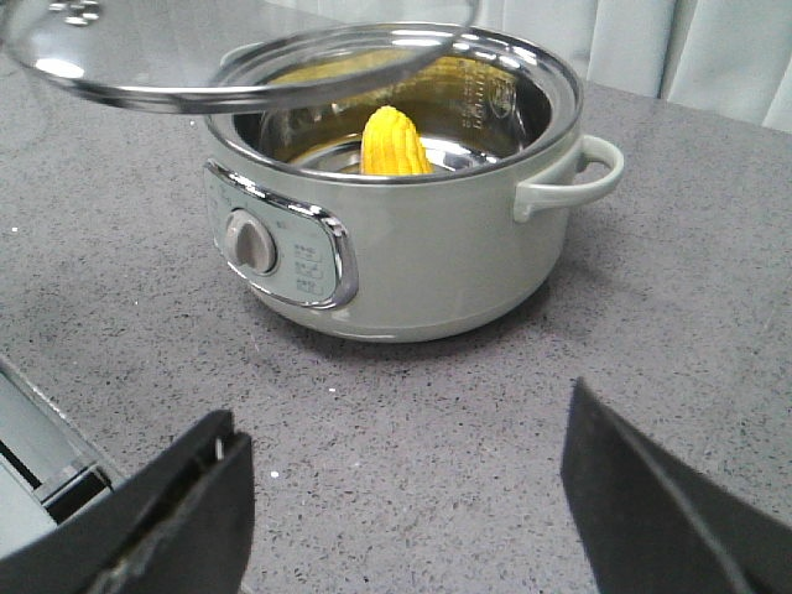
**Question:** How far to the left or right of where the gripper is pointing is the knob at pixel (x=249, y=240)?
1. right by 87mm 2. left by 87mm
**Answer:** 2. left by 87mm

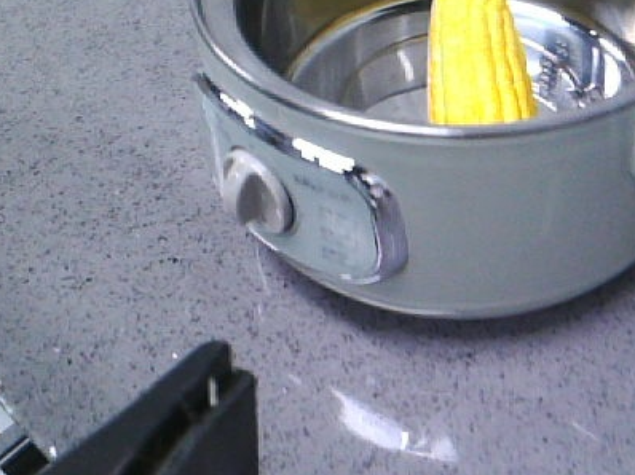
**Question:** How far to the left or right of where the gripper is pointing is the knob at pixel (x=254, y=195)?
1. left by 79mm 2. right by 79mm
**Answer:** 1. left by 79mm

